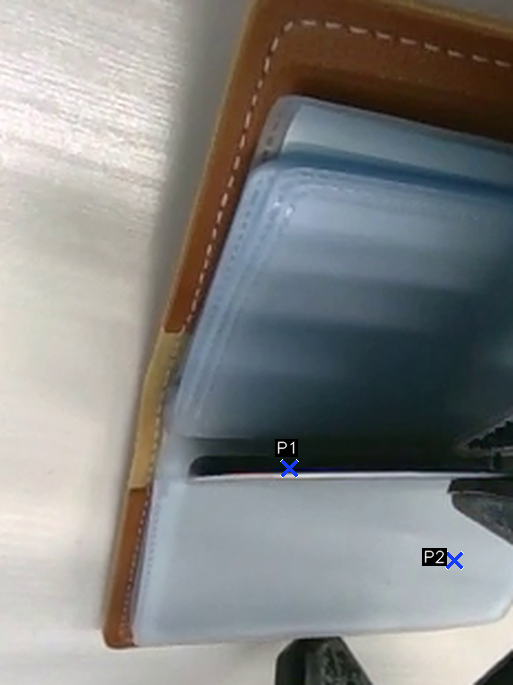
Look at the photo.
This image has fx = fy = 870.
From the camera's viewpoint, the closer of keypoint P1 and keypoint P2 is keypoint P1.
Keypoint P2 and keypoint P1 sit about six centimetres from each other.
